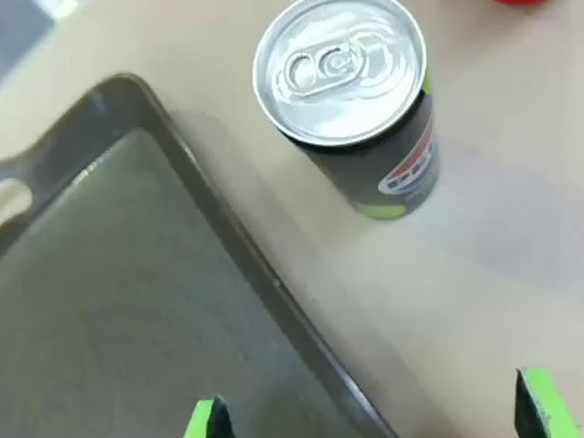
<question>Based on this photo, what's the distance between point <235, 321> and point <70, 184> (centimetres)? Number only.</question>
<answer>13.2</answer>
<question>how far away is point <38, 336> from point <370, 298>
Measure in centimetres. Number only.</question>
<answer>19.7</answer>
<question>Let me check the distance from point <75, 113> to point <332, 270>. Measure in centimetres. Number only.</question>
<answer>16.6</answer>
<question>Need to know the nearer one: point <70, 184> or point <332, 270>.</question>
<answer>point <332, 270></answer>
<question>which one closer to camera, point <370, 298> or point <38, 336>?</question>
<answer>point <370, 298></answer>
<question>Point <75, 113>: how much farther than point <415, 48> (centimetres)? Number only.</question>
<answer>14.1</answer>
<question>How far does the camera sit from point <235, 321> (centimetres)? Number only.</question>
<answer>25.6</answer>
